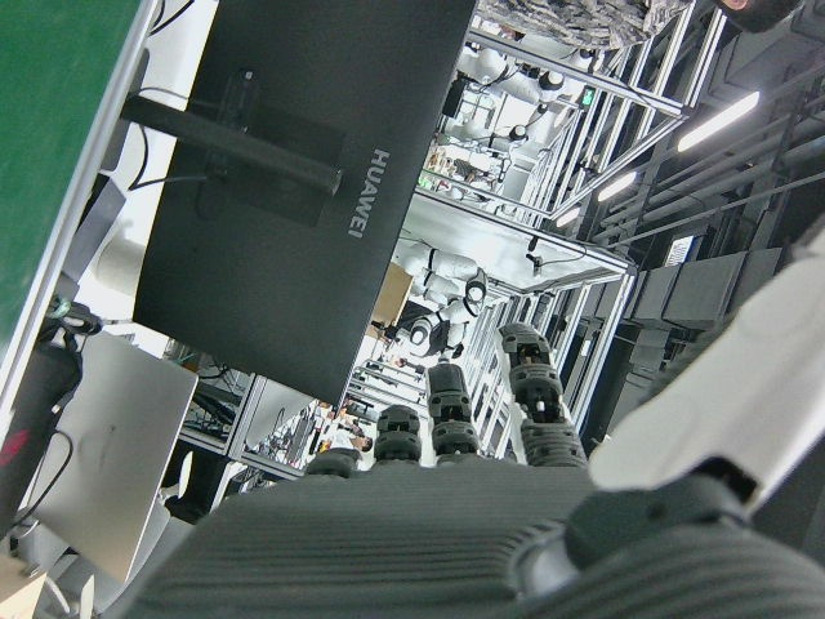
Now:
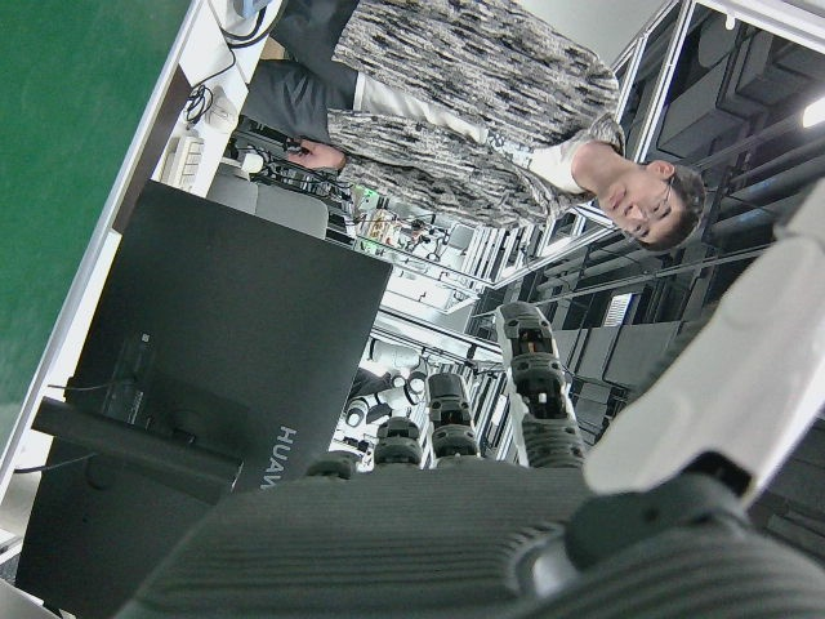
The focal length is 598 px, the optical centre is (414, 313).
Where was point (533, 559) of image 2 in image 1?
on the gripper
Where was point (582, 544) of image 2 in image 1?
on the gripper
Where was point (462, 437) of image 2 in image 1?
on the gripper
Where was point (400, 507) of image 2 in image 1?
on the gripper
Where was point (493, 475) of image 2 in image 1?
on the gripper
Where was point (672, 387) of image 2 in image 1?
on the gripper
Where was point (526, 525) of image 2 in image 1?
on the gripper
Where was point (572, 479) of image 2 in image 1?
on the gripper
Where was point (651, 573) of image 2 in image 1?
on the gripper
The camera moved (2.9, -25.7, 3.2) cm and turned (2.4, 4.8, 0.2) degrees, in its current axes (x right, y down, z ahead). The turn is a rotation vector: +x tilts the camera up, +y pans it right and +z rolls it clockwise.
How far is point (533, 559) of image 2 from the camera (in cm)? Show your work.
Match in image 1: it moves with the camera, so can't triangulate
Estimated depth ≈ 7.8 cm
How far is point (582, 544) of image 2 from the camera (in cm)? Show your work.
Match in image 1: it moves with the camera, so can't triangulate
Estimated depth ≈ 7.5 cm
